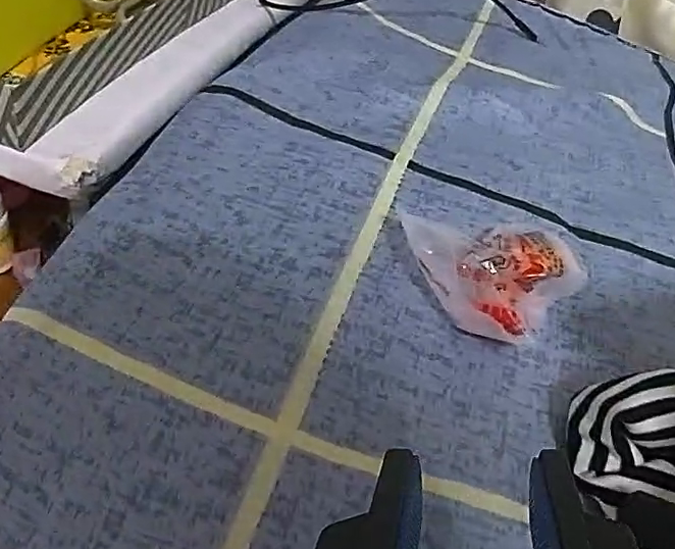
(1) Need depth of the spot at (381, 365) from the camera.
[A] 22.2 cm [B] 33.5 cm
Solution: A
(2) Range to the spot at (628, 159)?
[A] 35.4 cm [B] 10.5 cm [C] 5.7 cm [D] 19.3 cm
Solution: A
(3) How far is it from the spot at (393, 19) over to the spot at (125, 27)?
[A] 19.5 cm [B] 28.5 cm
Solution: A
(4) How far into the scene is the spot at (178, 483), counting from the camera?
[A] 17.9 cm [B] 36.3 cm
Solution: A
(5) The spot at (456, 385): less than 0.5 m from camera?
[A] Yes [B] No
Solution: A
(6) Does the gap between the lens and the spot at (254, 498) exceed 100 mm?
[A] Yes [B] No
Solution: A
